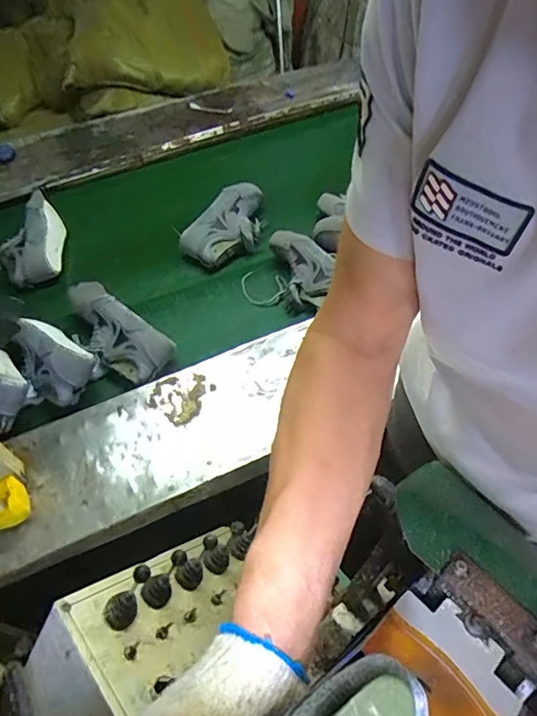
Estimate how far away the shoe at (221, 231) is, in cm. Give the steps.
Opposite edges: (260, 189), (193, 261)
Physical size across the view ≈ 23.3 cm
Apparent size = √((260 - 193)² + (261 - 189)²) = 98 px
Focal length ≈ 490 px
Depth = focal length · physical size / apparent size = 490 · 23.3 / 98 = 116.5 cm
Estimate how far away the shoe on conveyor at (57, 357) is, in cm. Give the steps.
Opposite edges: (19, 319), (97, 377)
Physical size across the view ≈ 18.4 cm
Apparent size = √((97 - 19)² + (377 - 319)²) = 97 px
Depth = focal length · physical size / apparent size = 490 · 18.4 / 97 = 92.9 cm
